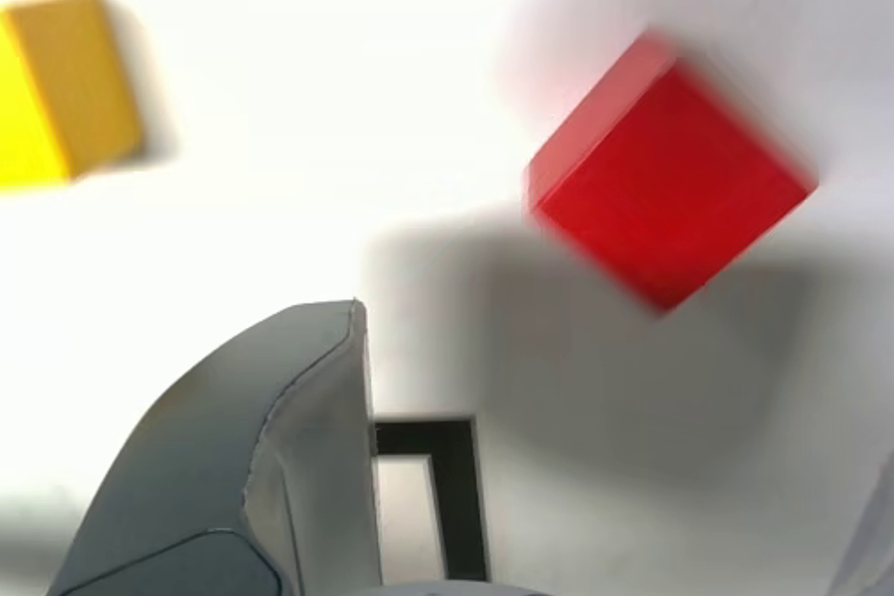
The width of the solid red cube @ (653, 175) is five centimetres.
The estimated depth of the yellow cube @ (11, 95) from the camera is sixteen centimetres.
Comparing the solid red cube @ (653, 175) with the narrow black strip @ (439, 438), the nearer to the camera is the solid red cube.
